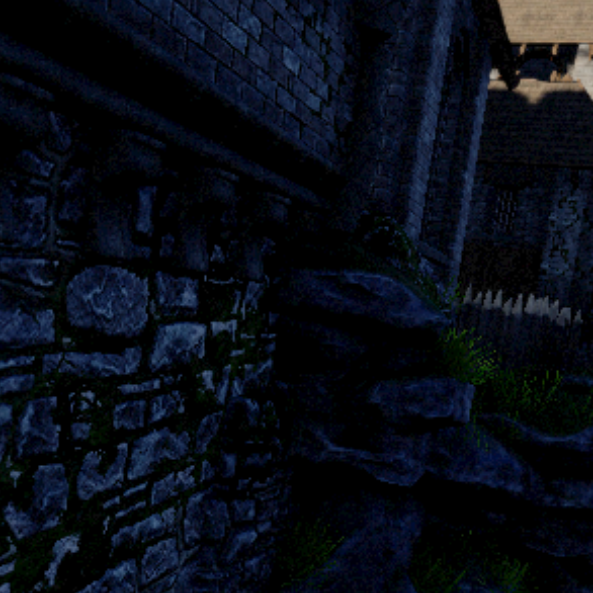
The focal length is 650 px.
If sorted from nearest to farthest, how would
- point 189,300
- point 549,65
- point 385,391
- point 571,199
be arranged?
point 189,300 → point 385,391 → point 571,199 → point 549,65

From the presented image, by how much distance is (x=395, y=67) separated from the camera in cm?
974

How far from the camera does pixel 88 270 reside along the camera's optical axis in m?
4.55

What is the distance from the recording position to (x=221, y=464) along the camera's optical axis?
642 cm

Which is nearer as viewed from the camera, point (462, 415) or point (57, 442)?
point (57, 442)

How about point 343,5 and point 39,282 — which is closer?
point 39,282

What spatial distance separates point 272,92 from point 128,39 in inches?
74.8

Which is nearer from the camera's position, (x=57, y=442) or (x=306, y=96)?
(x=57, y=442)

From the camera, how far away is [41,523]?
438 centimetres

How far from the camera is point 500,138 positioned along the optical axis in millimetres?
20807

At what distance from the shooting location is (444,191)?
13021mm

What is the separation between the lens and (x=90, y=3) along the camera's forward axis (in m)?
3.73

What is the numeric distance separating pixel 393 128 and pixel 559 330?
918 cm

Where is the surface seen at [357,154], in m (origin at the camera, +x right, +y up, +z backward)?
(0.71, 1.54, -7.45)

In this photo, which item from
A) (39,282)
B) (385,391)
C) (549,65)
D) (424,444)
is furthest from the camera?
(549,65)

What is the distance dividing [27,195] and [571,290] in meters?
18.5

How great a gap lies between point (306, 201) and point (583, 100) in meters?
17.5

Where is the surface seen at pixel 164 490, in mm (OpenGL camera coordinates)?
(-1150, -1745, -5656)

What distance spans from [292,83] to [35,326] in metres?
3.22

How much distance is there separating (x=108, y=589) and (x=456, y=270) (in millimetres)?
10786

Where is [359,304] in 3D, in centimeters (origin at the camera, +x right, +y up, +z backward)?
(74, -13, -738)

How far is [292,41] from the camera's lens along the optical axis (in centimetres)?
595

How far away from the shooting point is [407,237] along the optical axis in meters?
9.72
